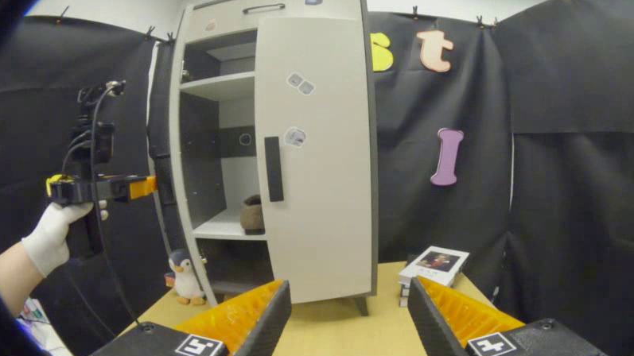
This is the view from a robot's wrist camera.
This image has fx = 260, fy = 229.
Prompt: how about the book at (x=437, y=265), is it farther than 100 centimetres from the camera
Reply YES or NO.
Response: NO

Prompt: how about point (x=336, y=70), is it farther than 20 centimetres from the camera
Reply YES or NO.
Response: YES

Prompt: how about the pale shoe cabinet at (x=279, y=6), is it farther than 20 centimetres from the camera
Reply YES or NO.
Response: YES

Prompt: how about the penguin at (x=183, y=276), is it farther than 50 centimetres from the camera
Reply YES or NO.
Response: YES

Prompt: how about point (x=386, y=237), is it farther than 51 centimetres from the camera
Reply YES or NO.
Response: YES

Prompt: how about the brown shoe at (x=251, y=213), is it farther than 100 centimetres from the camera
Reply YES or NO.
Response: NO

Prompt: Is point (x=200, y=153) further away from the camera than point (x=487, y=319)? Reply YES or NO.
Response: YES

